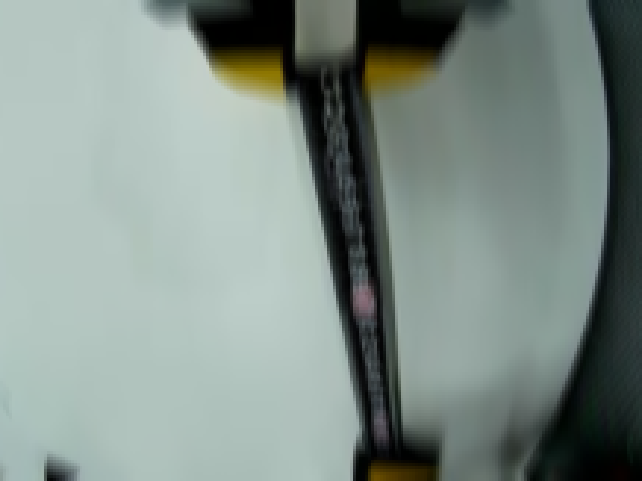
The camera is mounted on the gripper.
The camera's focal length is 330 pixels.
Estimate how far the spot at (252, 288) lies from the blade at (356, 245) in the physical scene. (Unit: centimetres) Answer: 5.9
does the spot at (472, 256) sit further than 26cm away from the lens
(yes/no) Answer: No.
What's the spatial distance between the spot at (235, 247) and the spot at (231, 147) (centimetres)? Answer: 4.6
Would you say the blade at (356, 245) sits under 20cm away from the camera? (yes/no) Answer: Yes.
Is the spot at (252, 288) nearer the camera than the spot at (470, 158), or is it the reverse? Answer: spot at (470, 158)
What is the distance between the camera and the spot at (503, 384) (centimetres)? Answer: 17.9
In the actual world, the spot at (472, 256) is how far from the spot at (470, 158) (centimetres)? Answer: 4.8
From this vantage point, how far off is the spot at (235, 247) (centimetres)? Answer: 15.1
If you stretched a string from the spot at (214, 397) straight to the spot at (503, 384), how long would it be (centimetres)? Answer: 18.7
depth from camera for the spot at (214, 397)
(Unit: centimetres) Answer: 18.3
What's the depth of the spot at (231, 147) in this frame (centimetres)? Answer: 13.7
